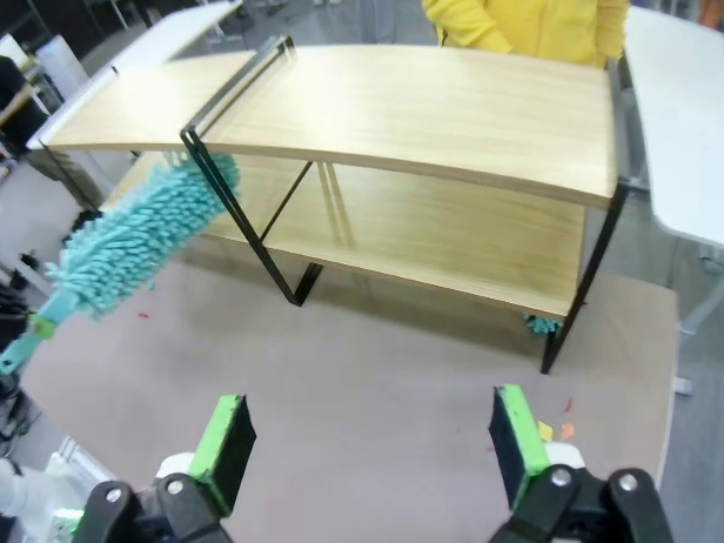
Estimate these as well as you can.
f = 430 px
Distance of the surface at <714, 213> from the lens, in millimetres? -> 597 millimetres
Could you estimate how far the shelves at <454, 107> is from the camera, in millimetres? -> 362 millimetres
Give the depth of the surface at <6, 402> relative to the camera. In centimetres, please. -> 159.7 centimetres
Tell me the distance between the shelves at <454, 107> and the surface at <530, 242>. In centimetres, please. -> 19.9 centimetres
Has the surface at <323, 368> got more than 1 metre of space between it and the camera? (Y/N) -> N
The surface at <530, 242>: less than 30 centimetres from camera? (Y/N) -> N
